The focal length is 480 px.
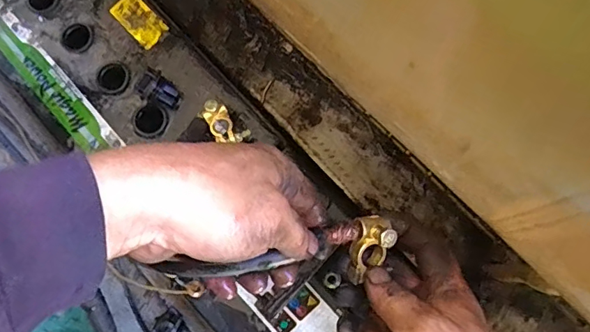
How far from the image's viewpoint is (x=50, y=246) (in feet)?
0.656

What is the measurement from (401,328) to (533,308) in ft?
0.916

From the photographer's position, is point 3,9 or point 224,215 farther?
point 3,9

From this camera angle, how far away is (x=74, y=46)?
502mm

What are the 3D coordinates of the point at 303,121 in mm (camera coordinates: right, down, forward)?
(9, -49, 538)

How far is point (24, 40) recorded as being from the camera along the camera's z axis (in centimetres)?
50.9

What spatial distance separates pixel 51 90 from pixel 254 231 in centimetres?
36.0

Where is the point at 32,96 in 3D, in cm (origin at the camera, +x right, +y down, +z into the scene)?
(-27.1, -7.2, 50.2)

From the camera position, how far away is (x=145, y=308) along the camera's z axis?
51.2 cm

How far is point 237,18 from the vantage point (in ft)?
1.856

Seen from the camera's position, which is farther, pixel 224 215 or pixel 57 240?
pixel 224 215

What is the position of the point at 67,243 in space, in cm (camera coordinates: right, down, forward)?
(-9.6, 3.2, 20.4)

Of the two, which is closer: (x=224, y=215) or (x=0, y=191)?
(x=0, y=191)

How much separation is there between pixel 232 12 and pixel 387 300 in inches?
15.66

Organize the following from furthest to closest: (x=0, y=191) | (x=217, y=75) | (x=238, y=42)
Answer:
1. (x=238, y=42)
2. (x=217, y=75)
3. (x=0, y=191)

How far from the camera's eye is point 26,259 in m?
0.195

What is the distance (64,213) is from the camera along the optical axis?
20.1 cm

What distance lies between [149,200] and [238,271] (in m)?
0.105

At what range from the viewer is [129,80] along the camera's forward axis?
48.9cm

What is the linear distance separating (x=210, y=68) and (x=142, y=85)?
0.228 ft

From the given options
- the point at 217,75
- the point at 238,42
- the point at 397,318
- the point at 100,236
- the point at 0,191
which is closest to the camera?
the point at 0,191

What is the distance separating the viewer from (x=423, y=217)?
512 mm

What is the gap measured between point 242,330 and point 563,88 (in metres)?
0.486
